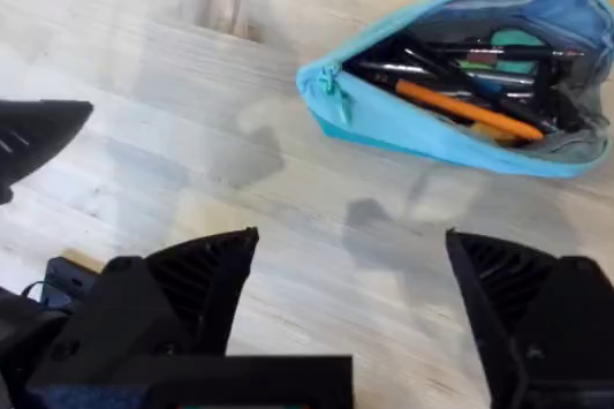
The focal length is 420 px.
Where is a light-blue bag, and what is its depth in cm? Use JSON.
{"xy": [363, 115], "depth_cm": 33.0}
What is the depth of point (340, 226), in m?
0.399
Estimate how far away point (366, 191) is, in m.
0.389
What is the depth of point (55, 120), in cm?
20.5
